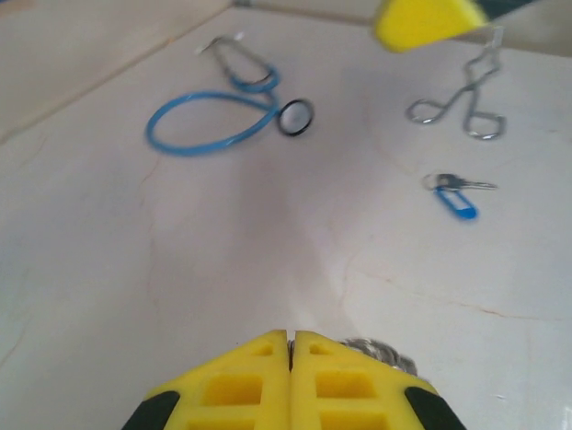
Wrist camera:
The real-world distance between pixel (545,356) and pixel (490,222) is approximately 11.7 cm.
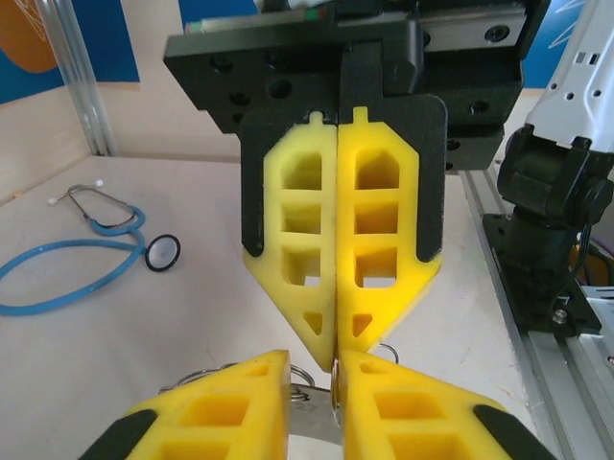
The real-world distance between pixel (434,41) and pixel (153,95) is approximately 75.3 cm.
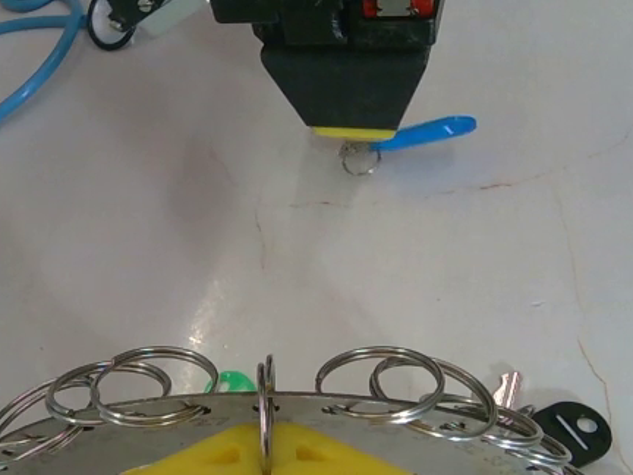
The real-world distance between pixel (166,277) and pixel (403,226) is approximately 11.6 cm.
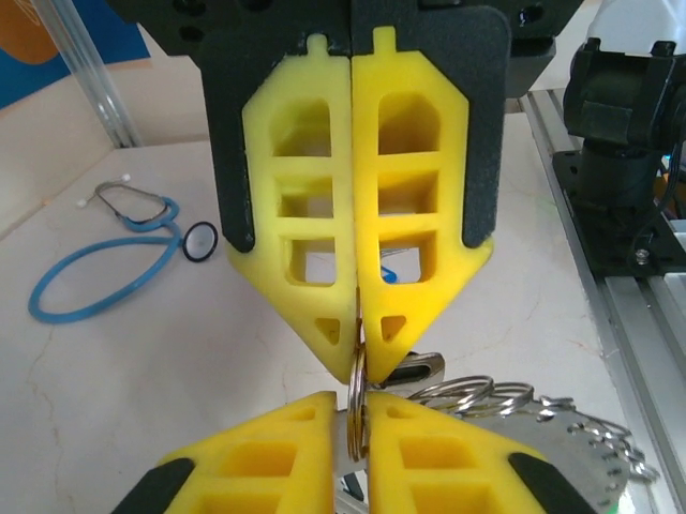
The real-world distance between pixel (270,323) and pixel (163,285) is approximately 14.2 cm.
